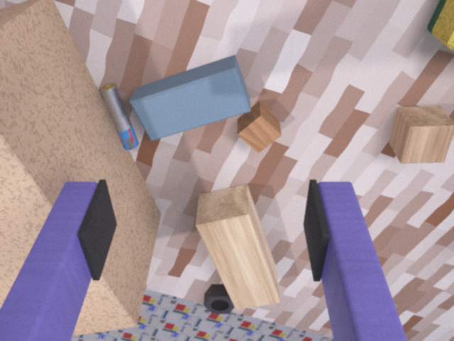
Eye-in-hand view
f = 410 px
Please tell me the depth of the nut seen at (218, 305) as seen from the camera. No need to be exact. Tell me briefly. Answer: It's roughly 37 centimetres from the lens.
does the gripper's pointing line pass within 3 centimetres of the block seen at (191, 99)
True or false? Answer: True.
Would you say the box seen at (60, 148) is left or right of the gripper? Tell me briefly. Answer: For the box seen at (60, 148), it's left.
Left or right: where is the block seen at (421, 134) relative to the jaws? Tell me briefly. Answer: right
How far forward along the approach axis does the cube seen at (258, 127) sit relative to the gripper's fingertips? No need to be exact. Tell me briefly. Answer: 10 centimetres more.
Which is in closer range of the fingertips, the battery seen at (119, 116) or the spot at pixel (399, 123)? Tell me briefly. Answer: The closer one is the battery seen at (119, 116).
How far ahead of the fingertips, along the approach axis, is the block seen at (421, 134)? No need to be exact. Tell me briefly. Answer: Approximately 9 centimetres.
